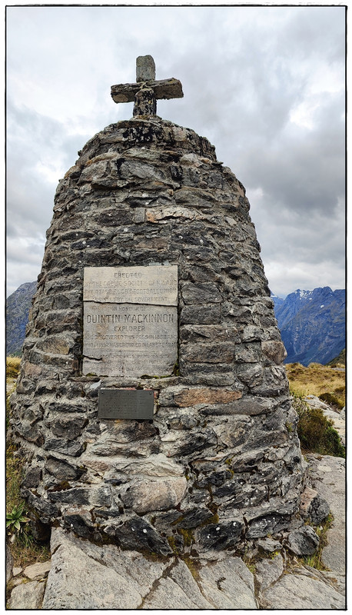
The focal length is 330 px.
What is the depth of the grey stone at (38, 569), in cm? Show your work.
Endpoints: (22, 574), (50, 569)
True span ≈ 27.8 cm
Span in the image = √((50 - 22)² + (574 - 569)²) = 28 px
Distance = focal length × true span / span in the image = 330 × 27.8 / 28 = 327.6 cm
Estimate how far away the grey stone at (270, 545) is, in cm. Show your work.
Endpoints: (257, 544), (281, 546)
True span ≈ 27.5 cm
Span in the image = √((281 - 257)² + (546 - 544)²) = 24 px
Distance = focal length × true span / span in the image = 330 × 27.5 / 24 = 378.1 cm
